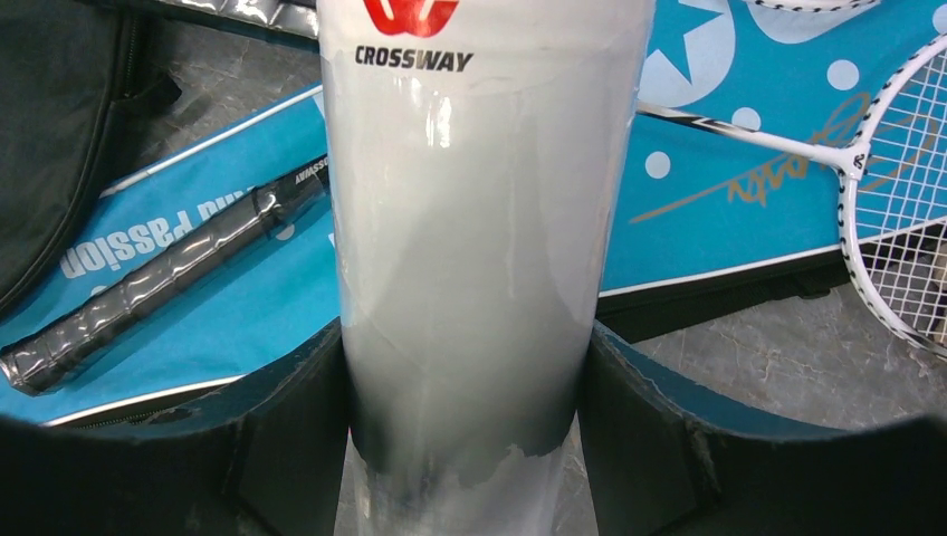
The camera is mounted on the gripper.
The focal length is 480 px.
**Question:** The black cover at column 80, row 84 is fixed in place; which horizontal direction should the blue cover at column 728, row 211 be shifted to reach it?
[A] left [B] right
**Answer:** A

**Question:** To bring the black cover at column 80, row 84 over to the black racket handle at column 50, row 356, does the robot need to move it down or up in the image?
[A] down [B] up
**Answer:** A

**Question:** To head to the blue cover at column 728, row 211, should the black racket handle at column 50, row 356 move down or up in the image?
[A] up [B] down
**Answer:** A

